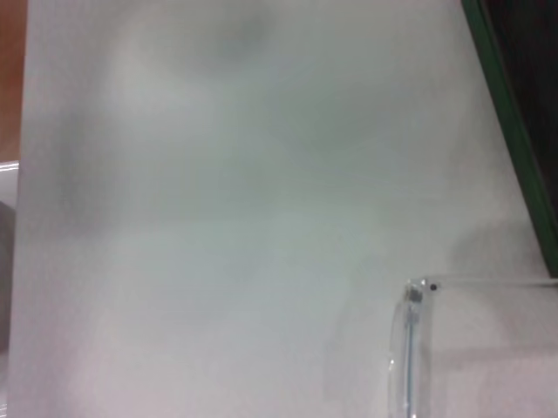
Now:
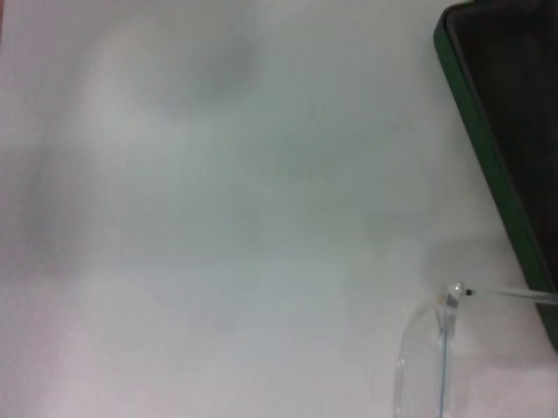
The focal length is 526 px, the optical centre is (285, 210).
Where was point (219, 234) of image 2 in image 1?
[239, 192]
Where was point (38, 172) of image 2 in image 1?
[65, 138]
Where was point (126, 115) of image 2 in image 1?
[147, 80]
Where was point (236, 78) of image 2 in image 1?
[251, 40]
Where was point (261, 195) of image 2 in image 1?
[279, 153]
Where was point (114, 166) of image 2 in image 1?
[137, 130]
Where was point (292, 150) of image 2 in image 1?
[308, 108]
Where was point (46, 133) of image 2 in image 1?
[71, 101]
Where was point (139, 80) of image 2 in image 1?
[157, 46]
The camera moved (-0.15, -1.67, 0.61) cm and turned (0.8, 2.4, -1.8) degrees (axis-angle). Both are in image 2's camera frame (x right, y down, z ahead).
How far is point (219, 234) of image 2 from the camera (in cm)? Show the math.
Same point in image 1: (239, 192)
Lens distortion: small
Corrected for the turn = (239, 192) rotated by (-0.8, -2.4, 1.8) degrees = (217, 197)
Disparity in y = 197 - 234 = -37 px
Pixels from centre = 197 - 210 = -13 px
Depth = (focal length · move down - pixels from centre · move ahead) / disparity = (526 · (-1.67) - (-13) · 0.61) / (-37) = (-878.42 - (-7.93)) / (-37) = -870.49 / (-37) = 23.5 cm
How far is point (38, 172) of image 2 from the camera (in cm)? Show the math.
Same point in image 1: (65, 138)
Lens distortion: small
Corrected for the turn = (65, 138) rotated by (-0.8, -2.4, 1.8) degrees = (41, 137)
Disparity in y = 137 - 172 = -35 px
Pixels from centre = 137 - 210 = -73 px
Depth = (focal length · move down - pixels from centre · move ahead) / disparity = (526 · (-1.67) - (-73) · 0.61) / (-35) = (-878.42 - (-44.53)) / (-35) = -833.89 / (-35) = 23.8 cm
